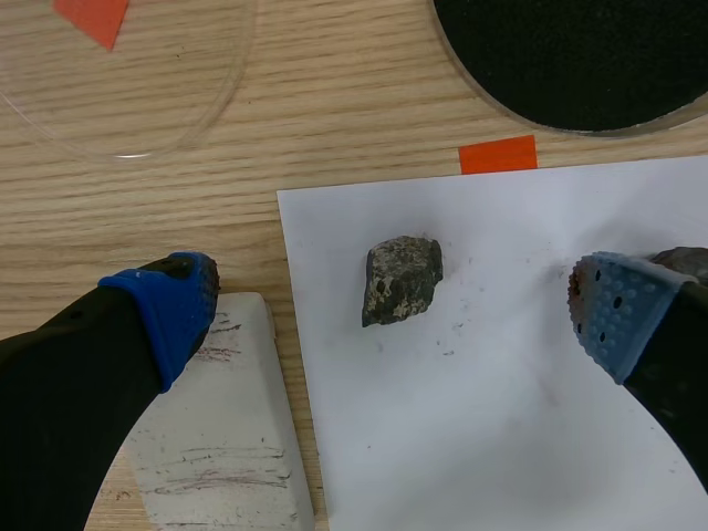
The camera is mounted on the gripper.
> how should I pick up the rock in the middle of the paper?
Grip it gently across its sides, since it's rough and irregular and could slip or shed crumbs.
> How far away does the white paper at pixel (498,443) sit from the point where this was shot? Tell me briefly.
Roughly 14.8 centimetres.
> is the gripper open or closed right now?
It's open, with the two fingers well apart.
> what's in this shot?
A wrist-view of two blue-tipped black gripper fingers over a wood-grain table with a rough dark rock on white paper, a streaked white slab, a clear round dish and a round black surface.
